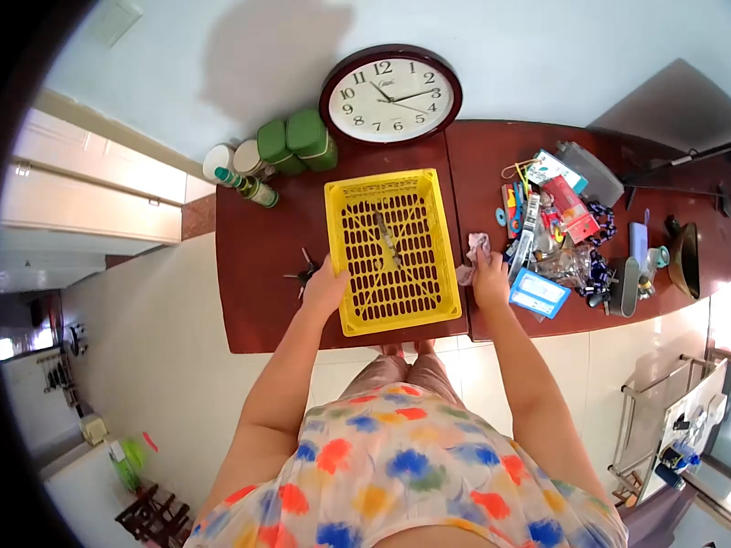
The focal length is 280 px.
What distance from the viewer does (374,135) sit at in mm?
600

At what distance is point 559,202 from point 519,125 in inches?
9.63

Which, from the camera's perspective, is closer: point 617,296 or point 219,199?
point 617,296

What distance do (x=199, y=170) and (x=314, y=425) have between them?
0.66m

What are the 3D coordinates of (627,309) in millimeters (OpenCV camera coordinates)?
(669, 89, 484)

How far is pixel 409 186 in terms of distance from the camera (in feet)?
1.89

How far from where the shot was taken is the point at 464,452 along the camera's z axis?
0.805ft

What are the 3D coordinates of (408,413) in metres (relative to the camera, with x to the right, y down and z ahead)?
(0.051, 0.185, 0.338)

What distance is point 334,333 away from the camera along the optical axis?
662 millimetres

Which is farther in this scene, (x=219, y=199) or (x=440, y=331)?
(x=219, y=199)

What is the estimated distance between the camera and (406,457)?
24.2 cm

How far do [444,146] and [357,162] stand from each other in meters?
0.21

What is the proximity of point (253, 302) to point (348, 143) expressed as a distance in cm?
46.3

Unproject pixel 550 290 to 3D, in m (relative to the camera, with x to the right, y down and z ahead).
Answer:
(0.419, 0.036, 0.542)

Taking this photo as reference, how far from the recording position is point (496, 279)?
0.54 m

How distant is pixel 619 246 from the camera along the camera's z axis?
0.55 meters

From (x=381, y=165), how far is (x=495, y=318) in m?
0.44

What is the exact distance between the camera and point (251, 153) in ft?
1.91

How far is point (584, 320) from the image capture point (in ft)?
1.87

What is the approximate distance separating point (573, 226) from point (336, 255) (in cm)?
49.9
